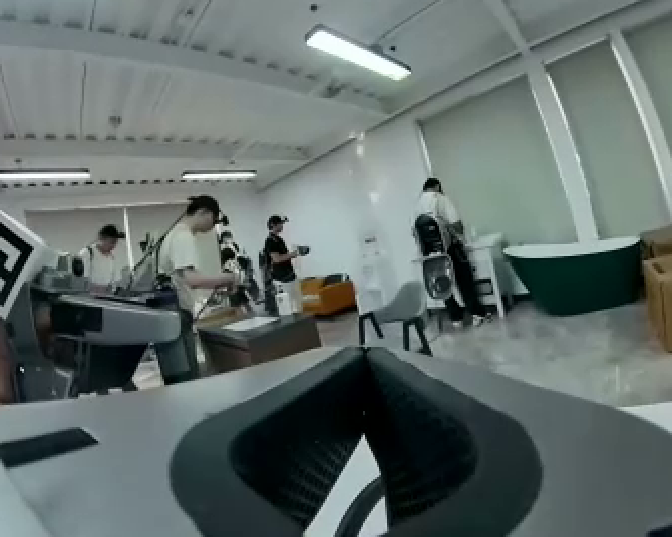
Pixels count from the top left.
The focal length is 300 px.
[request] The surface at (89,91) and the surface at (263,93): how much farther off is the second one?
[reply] about 2.8 ft
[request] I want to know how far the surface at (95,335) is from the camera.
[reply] about 0.7 ft
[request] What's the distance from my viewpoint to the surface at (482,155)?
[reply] about 11.0 ft
